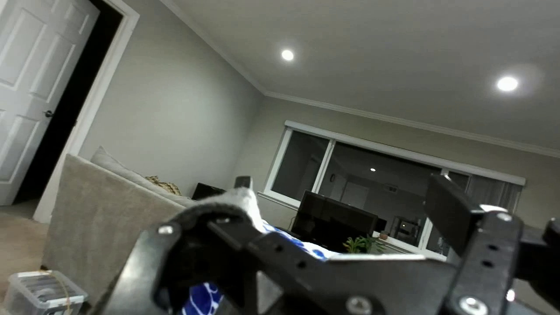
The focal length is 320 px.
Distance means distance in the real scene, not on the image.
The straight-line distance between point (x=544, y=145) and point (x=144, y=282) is 4.41m.
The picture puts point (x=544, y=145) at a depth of 3.44m.
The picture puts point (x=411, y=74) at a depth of 2.97m.
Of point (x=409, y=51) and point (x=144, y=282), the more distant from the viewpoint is point (x=409, y=51).
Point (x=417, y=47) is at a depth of 2.56m.
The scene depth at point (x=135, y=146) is 3.38m.
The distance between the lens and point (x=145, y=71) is 3.26m.
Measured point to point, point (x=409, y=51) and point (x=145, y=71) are 2.52m apart.
